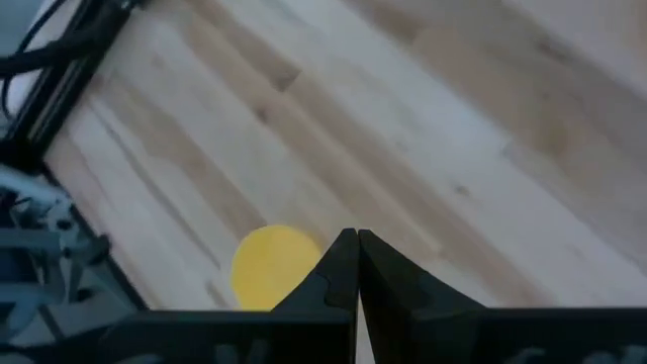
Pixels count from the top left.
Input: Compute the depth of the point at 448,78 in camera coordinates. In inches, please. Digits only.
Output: 13.7
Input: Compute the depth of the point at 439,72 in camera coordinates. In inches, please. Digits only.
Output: 13.8
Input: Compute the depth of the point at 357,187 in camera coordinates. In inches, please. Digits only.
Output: 14.9
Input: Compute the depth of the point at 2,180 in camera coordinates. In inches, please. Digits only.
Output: 19.2
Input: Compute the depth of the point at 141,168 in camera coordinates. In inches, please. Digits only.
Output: 19.0
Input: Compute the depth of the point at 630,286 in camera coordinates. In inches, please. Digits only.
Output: 11.6
